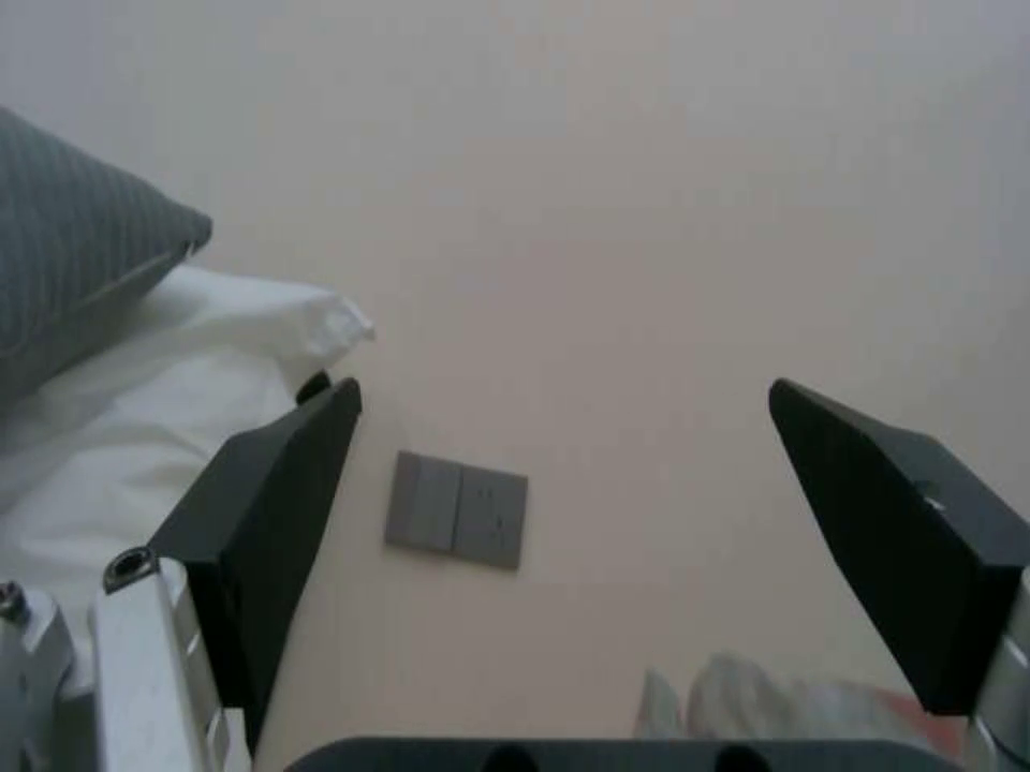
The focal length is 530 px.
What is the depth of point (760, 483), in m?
0.666
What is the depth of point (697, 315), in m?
0.721
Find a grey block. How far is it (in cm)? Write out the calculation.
Position in the image: (424, 502)
Endpoints: (392, 496), (456, 507)
Size in pixels = sqrt((456 - 392)**2 + (507 - 496)**2) = 65 px
Actual size ~ 8.1 cm
Distance = focal length * actual size / size in pixels = 530 * 8.1 / 65 = 66.0 cm
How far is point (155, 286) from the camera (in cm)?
47.7
